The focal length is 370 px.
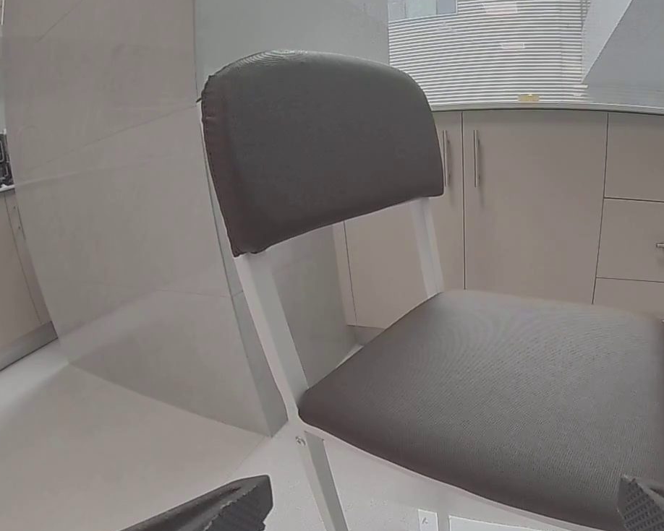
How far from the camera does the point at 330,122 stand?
0.403m

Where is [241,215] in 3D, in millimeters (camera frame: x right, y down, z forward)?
(-81, -44, 341)

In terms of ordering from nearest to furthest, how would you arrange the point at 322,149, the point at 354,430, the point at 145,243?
the point at 354,430 < the point at 322,149 < the point at 145,243

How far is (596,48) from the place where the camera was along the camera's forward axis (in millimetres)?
1049

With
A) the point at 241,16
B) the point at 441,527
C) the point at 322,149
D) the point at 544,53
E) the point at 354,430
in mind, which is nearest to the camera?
the point at 354,430

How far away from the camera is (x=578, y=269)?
85.7cm

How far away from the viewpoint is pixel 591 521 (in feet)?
0.628

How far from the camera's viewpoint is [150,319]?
3.339 feet

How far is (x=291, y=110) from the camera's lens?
1.203 feet

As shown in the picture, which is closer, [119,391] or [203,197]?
[203,197]

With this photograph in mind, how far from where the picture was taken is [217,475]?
836mm

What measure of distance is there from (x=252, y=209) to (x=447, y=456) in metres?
0.272

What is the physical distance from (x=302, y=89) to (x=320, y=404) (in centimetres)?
32.3

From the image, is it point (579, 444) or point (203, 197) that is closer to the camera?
point (579, 444)

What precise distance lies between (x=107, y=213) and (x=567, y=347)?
3.583 feet

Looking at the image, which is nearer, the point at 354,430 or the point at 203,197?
the point at 354,430

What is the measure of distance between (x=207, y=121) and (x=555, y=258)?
90.2 cm

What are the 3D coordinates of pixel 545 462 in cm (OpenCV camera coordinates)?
(16.0, 15.5, 23.5)

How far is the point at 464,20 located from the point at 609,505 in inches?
65.98

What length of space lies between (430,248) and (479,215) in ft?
1.354

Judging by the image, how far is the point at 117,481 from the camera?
0.846 m

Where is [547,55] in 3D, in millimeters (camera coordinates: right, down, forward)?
(787, -856, 1208)

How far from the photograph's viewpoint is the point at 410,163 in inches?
20.44
